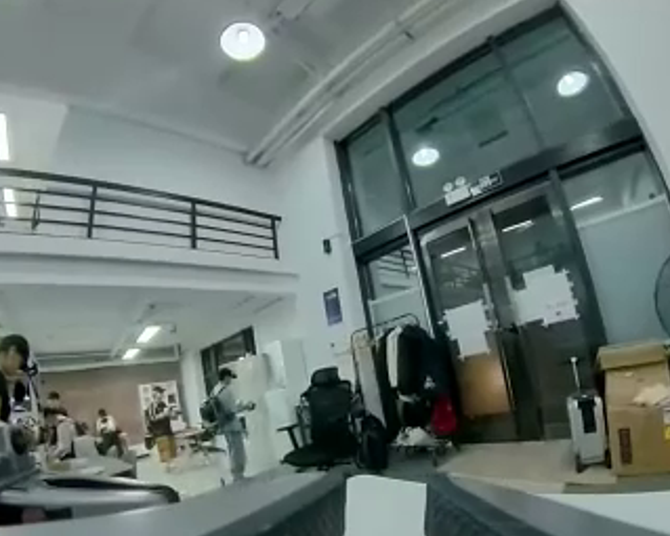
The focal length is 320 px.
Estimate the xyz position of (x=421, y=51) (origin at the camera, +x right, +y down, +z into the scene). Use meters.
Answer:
(0.944, -2.676, 3.495)

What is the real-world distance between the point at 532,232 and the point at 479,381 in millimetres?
1602

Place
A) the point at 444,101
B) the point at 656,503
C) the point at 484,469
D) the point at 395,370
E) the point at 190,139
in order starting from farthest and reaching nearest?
the point at 190,139
the point at 444,101
the point at 395,370
the point at 484,469
the point at 656,503

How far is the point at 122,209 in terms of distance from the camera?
144.58 inches

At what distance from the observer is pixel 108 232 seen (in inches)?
138.56

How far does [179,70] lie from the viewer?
380.0 cm

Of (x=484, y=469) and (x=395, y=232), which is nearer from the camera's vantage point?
(x=484, y=469)

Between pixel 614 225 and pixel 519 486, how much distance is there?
2.344 metres

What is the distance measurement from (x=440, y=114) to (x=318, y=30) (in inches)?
75.61

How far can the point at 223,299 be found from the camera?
15.356 ft

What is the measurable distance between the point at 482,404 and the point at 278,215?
4094 millimetres

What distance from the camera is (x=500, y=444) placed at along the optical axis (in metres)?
2.533

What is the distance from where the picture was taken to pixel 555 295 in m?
2.457

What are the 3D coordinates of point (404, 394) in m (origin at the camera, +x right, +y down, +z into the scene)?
(0.642, 1.198, 2.805)

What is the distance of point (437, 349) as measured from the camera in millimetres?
3024

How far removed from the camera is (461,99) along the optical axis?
356.7 cm

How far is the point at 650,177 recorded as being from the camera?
1954 mm

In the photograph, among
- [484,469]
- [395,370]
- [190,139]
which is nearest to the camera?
[484,469]

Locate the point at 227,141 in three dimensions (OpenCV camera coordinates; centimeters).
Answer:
(-170.7, -199.8, 496.8)

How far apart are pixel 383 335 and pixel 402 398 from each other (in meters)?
0.680

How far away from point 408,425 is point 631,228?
10.016ft
